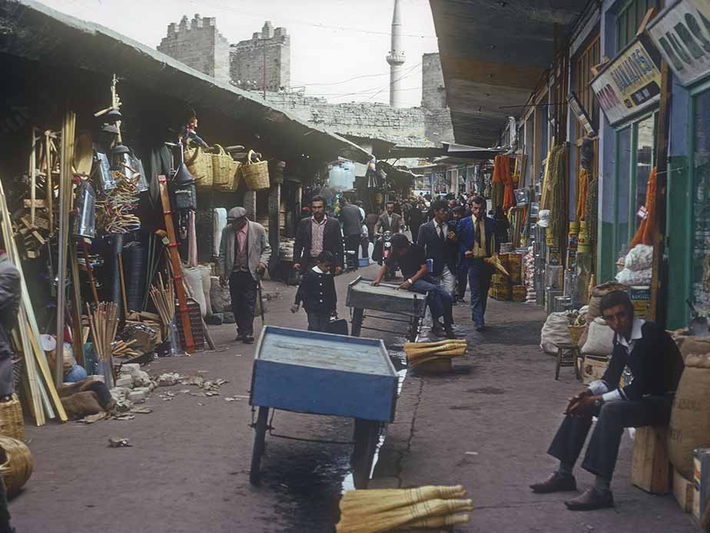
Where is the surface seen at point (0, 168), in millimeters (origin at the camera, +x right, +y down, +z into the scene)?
(-3197, -887, 7997)

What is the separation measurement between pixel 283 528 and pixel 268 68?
44638 millimetres

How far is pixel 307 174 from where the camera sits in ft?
74.2

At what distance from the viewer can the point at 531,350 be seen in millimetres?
11395

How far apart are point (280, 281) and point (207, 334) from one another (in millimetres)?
8394

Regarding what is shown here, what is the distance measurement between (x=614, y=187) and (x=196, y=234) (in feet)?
21.0

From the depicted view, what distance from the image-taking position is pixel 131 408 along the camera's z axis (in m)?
7.92

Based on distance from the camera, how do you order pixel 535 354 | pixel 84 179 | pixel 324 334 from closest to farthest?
pixel 324 334 < pixel 84 179 < pixel 535 354

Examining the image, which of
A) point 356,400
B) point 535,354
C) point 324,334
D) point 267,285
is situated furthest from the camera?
point 267,285

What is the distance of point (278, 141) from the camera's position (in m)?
18.4

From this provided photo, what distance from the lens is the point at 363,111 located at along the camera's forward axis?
137 ft

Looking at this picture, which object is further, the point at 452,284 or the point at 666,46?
the point at 452,284

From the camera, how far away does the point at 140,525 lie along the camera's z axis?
492 centimetres

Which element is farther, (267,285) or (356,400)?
(267,285)

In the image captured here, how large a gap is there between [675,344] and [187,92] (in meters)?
7.17

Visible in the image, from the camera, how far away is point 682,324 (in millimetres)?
7776

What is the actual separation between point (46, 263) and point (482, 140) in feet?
92.0

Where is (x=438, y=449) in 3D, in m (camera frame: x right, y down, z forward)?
(0.64, 1.39, 6.74)

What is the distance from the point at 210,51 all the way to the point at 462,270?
33.7 m

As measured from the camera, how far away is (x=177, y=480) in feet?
19.0

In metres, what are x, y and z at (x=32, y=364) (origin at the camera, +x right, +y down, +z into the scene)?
(-2.67, 0.81, 7.34)

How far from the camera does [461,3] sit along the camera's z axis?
1248cm

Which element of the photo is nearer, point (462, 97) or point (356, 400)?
point (356, 400)
